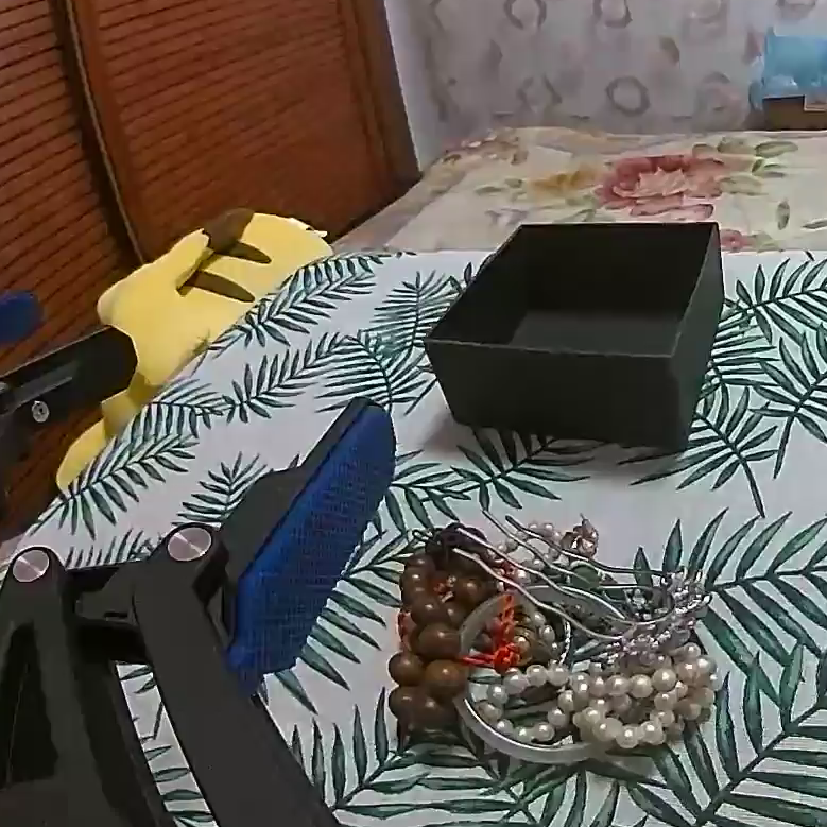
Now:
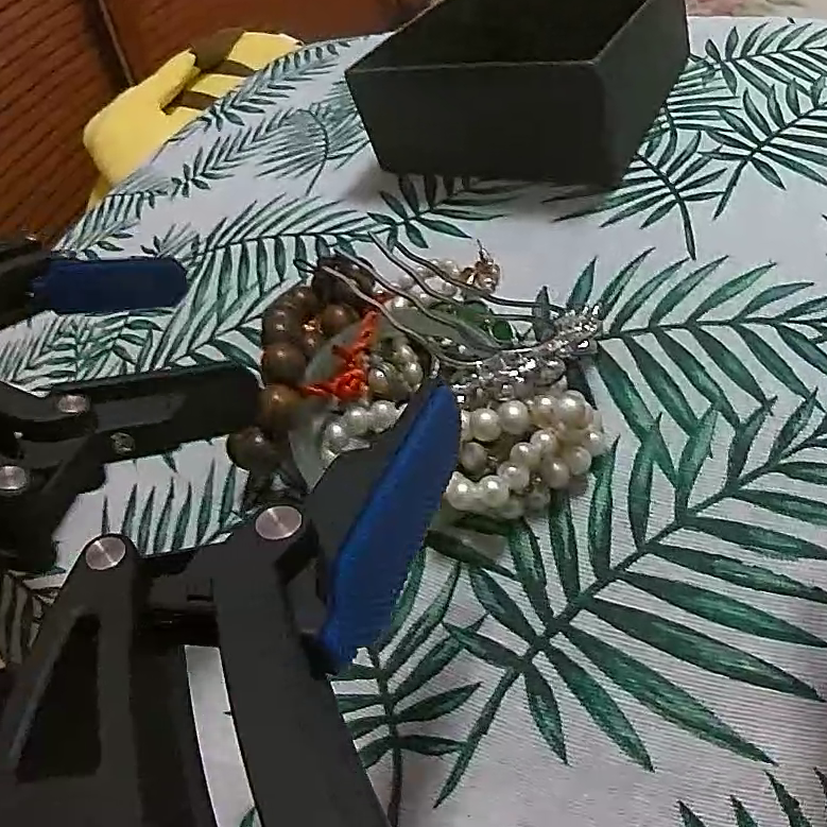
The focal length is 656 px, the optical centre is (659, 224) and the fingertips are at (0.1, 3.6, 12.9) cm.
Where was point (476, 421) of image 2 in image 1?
[633, 685]
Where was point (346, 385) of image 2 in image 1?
[505, 657]
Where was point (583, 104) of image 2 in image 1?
[656, 388]
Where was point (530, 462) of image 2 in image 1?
[672, 705]
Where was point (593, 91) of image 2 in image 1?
[660, 379]
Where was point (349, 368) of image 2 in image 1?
[504, 643]
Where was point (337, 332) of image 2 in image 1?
[475, 606]
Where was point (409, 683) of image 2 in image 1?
out of view
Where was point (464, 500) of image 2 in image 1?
[631, 742]
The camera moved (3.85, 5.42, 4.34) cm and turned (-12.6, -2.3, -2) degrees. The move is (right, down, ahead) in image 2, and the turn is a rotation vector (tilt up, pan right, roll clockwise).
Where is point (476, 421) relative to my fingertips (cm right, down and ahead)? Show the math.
In image 1: (633, 685)
Lens distortion: large, but it mostly cancels out here
Without the rotation = (633, 685) rotated by (12.6, 2.3, 2) degrees = (649, 495)
Parallax in x = 649 - 476 = 173 px
Pixels from centre = 649 - 659 = -10 px
Depth = (focal length × move right - pixels from centre × move ahead) / parallax = (656 × 3.85 - (-10) × 4.34) / 173 = (2525.6 - (-43.4)) / 173 = 2569 / 173 = 14.8 cm
Right of the camera ≈ -4.4 cm
Down from the camera ≈ 4.7 cm
From the fingertips = (right, down, depth) - fingertips = (-4.4, 4.7, 14.8) - (0.1, 3.6, 12.9) = (-4.5, 1.1, 1.9) cm
Would closing now pinch that exact spot? no
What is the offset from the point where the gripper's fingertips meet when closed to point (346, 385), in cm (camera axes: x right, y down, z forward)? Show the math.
In image 1: (505, 657)
Lens distortion: large, but it mostly cancels out here
Without the rotation = (505, 657) rotated by (12.6, 2.3, 2) degrees = (536, 467)
Parallax in x = 536 - 346 = 190 px
Pixels from centre = 536 - 659 = -123 px
Depth = (focal length × move right - pixels from centre × move ahead) / parallax = (656 × 3.85 - (-123) × 4.34) / 190 = (2525.6 - (-533.82)) / 190 = 3059.42 / 190 = 16.1 cm
Right of the camera ≈ -8.6 cm
Down from the camera ≈ 4.4 cm
From the fingertips = (right, down, depth) - fingertips = (-8.6, 4.4, 16.1) - (0.1, 3.6, 12.9) = (-8.7, 0.8, 3.2) cm
Would closing now pinch that exact spot? no
